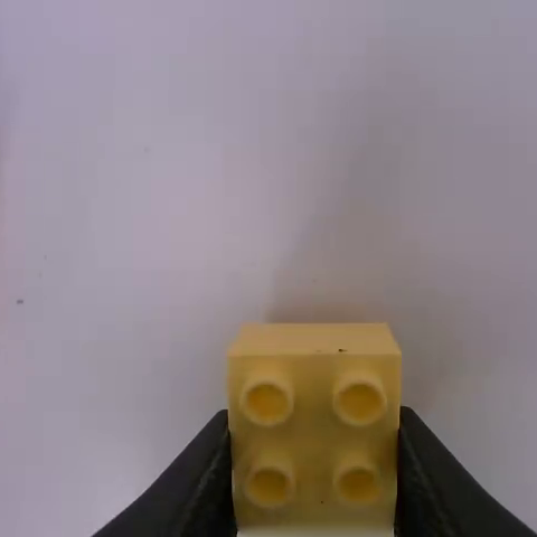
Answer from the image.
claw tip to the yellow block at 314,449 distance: 14 millimetres
